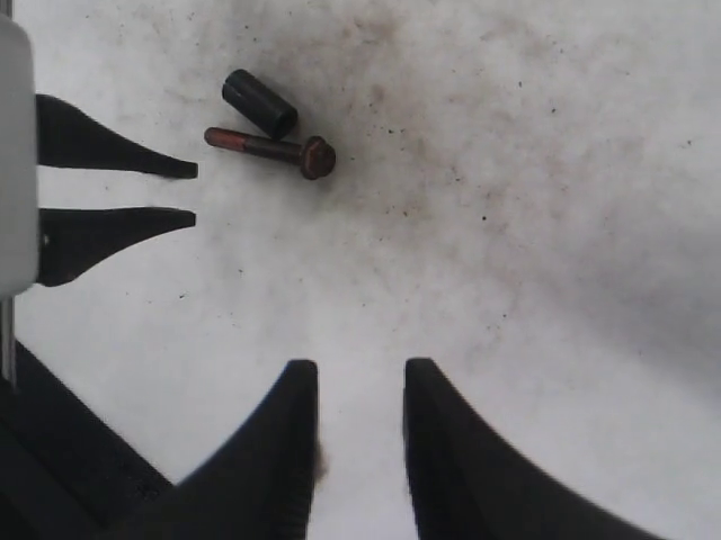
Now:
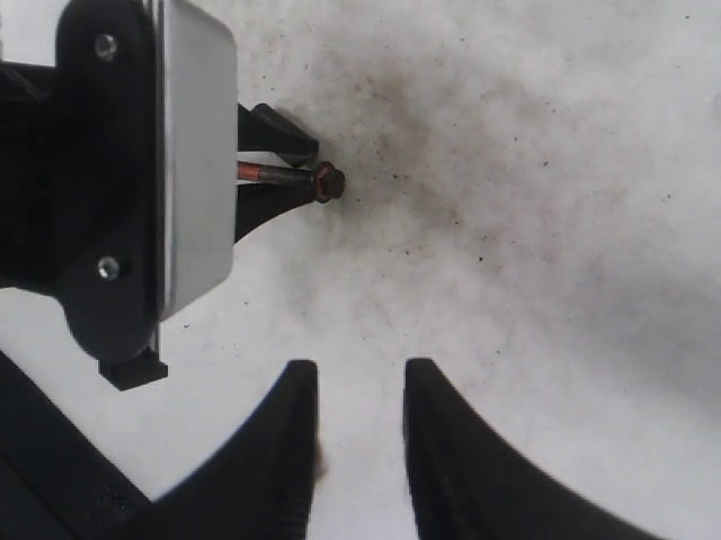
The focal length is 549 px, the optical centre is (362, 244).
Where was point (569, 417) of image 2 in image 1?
[580, 381]
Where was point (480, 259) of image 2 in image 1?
[483, 218]
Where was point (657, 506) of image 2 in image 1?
[673, 470]
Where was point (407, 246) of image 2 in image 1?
[405, 206]
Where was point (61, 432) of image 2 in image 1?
[64, 404]
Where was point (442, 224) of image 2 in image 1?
[442, 181]
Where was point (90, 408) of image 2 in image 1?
[91, 380]
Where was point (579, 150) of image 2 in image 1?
[590, 93]
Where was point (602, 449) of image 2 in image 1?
[614, 413]
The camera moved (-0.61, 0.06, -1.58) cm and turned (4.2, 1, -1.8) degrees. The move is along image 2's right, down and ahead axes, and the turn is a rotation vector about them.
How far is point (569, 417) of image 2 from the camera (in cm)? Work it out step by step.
In image 1: (580, 381)
Lens distortion: small
Without the rotation = (580, 381) rotated by (-4.2, -1, 1.8) degrees = (568, 430)
Parallax in y = 430 - 417 = 13 px
Pixels from centre = 430 - 244 = 186 px
Depth = (focal length * move down - pixels from centre * move ahead) / parallax = (549 * 0.06 - 186 * (-1.58)) / 13 = (32.94 - (-293.88)) / 13 = 326.82 / 13 = 25.1 cm
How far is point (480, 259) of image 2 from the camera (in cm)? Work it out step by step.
In image 1: (483, 218)
Lens distortion: small
Without the rotation = (483, 218) rotated by (-4.2, -1, 1.8) degrees = (473, 262)
Parallax in x = 473 - 480 = -7 px, too small to triangulate
Estimated depth: about 25.2 cm
